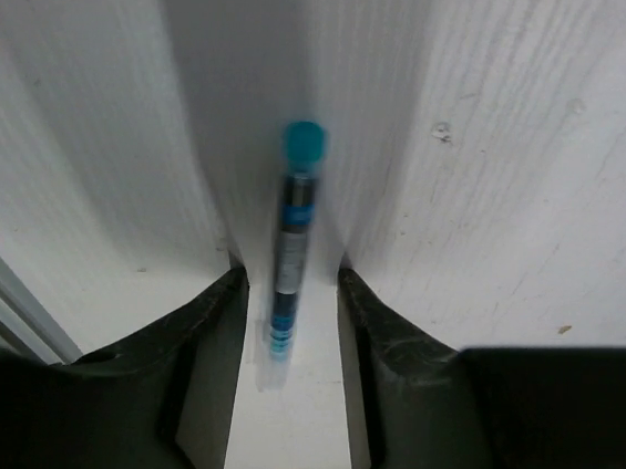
<question>If you stretched a string from the spot at (229,194) straight to the spot at (529,48), how long would it be?</question>
<answer>roughly 7.8cm</answer>
<question>What's the depth to the spot at (380,178)?</question>
<answer>roughly 11.5cm</answer>
<question>Estimate the distance from the camera to the spot at (368,294).</question>
<answer>roughly 11.4cm</answer>
<question>How far from the spot at (368,294) is the spot at (595,219)?</question>
<answer>roughly 7.2cm</answer>
<question>Say the depth of the spot at (229,194).</question>
<answer>roughly 11.9cm</answer>
<question>Am I right that the spot at (595,219) is closer to the camera than the spot at (529,48), or not?</question>
<answer>no</answer>
